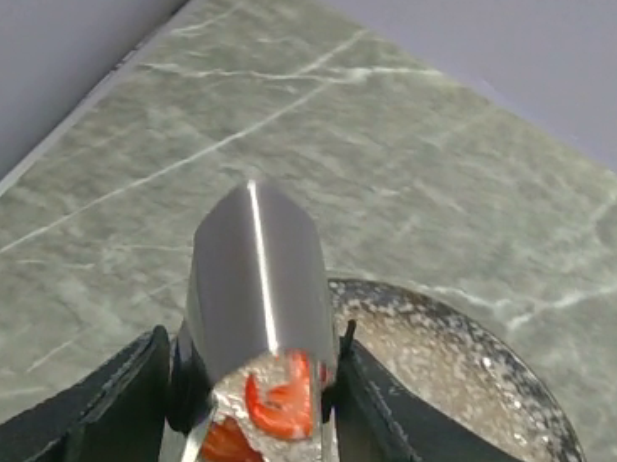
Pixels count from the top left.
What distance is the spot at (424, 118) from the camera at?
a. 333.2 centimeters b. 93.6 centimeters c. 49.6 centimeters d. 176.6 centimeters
c. 49.6 centimeters
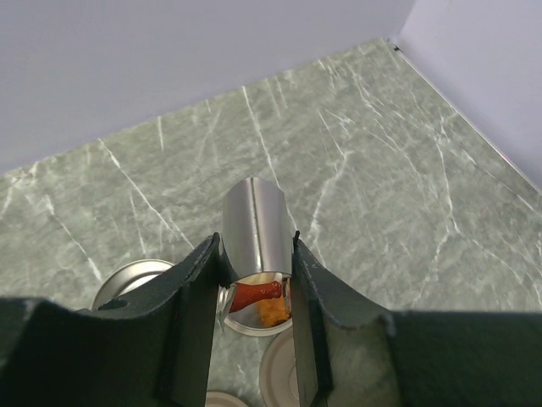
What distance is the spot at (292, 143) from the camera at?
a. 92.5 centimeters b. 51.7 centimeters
b. 51.7 centimeters
